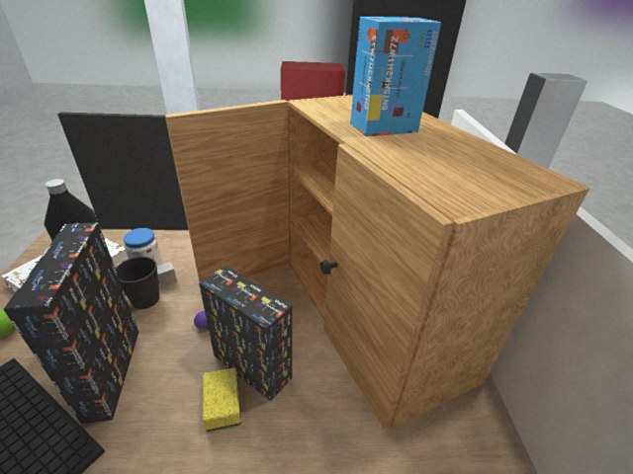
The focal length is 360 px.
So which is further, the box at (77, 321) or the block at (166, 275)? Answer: I'd go with the block.
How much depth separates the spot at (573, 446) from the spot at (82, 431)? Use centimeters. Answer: Approximately 8.7 centimetres.
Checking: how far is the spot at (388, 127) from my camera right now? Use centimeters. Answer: I'd say 58.6 centimetres.
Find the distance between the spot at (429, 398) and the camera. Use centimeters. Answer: I'd estimate 63.3 centimetres.
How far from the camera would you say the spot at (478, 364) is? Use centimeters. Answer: Somewhere near 64.5 centimetres.
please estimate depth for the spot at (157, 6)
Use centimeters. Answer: About 181.8 centimetres from the camera.
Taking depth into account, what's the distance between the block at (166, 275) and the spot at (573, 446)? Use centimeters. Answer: Best guess: 85.2 centimetres.
